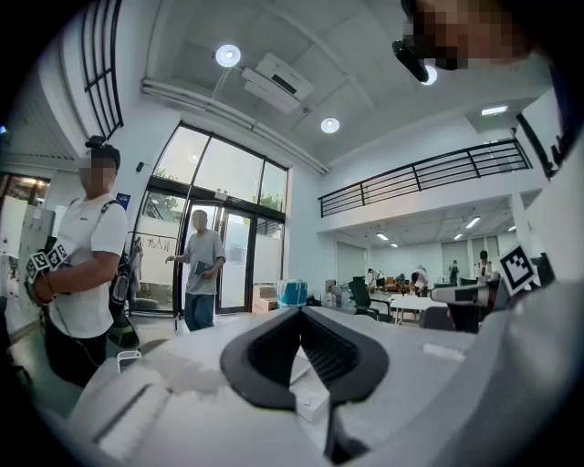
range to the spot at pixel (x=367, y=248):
6.03 metres.
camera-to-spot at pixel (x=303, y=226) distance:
3.98 metres.
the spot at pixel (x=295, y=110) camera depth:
3.13 metres.
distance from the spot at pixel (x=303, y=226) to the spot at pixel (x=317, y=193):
1.41 metres.
